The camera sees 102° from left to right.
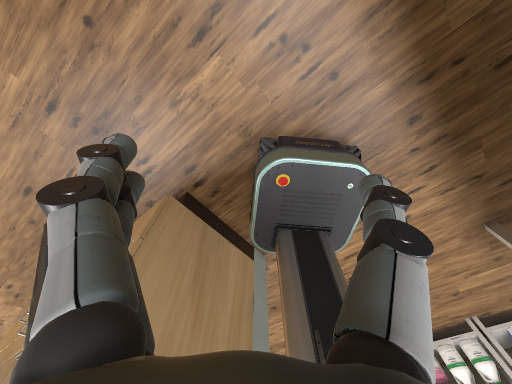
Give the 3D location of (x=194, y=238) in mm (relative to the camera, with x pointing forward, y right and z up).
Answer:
(902, -266, -201)

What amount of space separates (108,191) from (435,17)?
1.030 meters

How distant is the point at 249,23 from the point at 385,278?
0.846 meters

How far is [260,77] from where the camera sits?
2.509 ft

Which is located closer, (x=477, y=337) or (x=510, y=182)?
(x=510, y=182)

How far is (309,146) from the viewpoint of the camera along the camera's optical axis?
769mm

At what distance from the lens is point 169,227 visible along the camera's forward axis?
0.826 meters

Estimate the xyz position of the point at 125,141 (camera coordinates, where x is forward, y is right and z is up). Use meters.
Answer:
(0.109, -0.068, 0.026)

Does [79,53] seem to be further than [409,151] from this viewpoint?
No

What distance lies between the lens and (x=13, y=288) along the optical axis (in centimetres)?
150.5

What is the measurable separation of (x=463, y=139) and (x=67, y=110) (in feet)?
5.370

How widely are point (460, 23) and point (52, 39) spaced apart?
4.434 ft

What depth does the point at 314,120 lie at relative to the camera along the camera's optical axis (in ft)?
2.782

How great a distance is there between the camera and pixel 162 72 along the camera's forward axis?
75.7 cm

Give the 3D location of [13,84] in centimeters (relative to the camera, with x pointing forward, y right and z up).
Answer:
(78.1, -90.7, 40.2)

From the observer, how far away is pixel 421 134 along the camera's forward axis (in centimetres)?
87.7

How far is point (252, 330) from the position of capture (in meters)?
0.877

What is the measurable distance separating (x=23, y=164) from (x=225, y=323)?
3.787 ft

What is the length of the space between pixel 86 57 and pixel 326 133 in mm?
931

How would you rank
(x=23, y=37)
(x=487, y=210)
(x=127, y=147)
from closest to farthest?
(x=127, y=147), (x=23, y=37), (x=487, y=210)

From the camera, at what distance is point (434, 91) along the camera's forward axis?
0.788m

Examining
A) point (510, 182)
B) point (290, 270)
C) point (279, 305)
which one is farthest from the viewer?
point (279, 305)

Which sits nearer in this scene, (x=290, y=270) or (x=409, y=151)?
(x=290, y=270)
